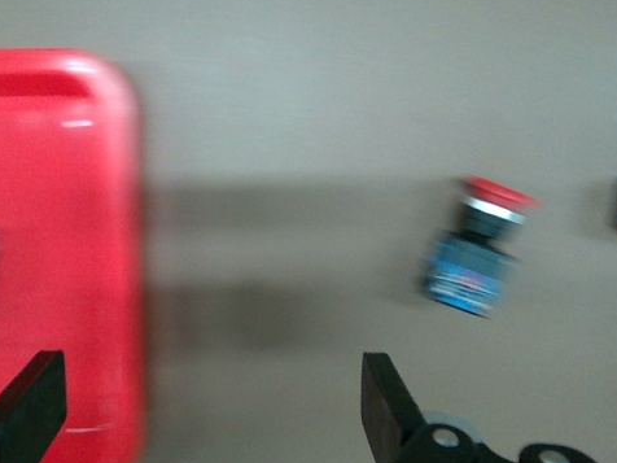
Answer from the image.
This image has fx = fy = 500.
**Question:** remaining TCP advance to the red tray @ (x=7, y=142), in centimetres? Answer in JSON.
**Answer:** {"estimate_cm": 14.9}

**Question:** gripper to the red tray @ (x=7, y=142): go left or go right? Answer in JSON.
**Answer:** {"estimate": "left"}

